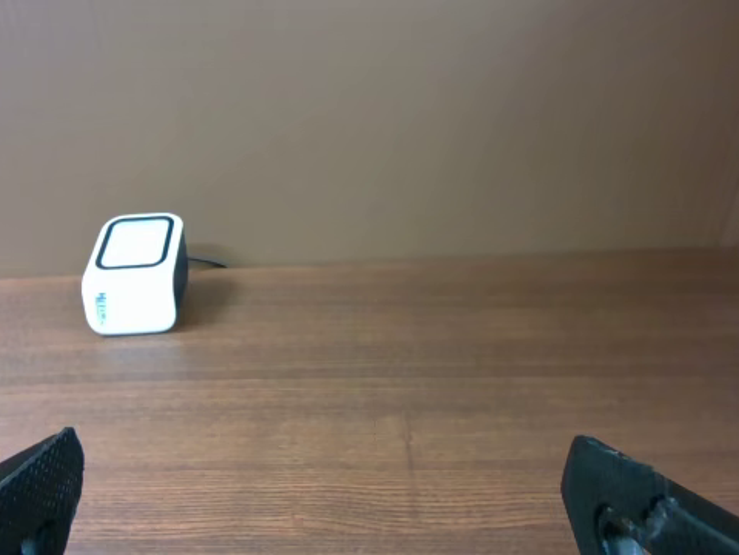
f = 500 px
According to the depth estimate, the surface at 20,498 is 71 mm from the camera.
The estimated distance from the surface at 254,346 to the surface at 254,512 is 186 mm.
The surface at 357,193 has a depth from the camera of 601 mm.
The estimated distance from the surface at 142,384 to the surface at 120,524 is 140 mm.
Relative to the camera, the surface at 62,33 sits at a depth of 492 mm.
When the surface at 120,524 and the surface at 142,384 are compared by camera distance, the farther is the surface at 142,384.
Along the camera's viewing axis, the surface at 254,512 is 297 mm out.
